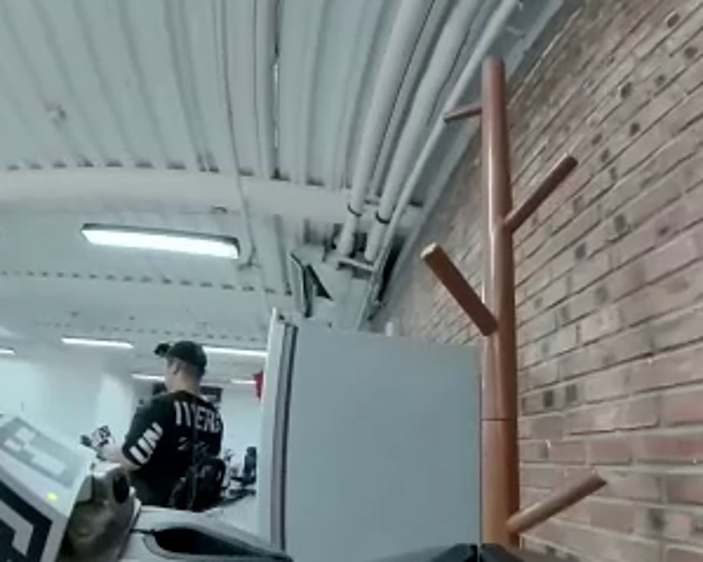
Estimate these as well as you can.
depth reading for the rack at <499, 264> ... 31.5 centimetres
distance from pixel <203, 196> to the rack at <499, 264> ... 256.1 centimetres
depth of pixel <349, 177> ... 251.5 centimetres
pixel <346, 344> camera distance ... 86.3 centimetres
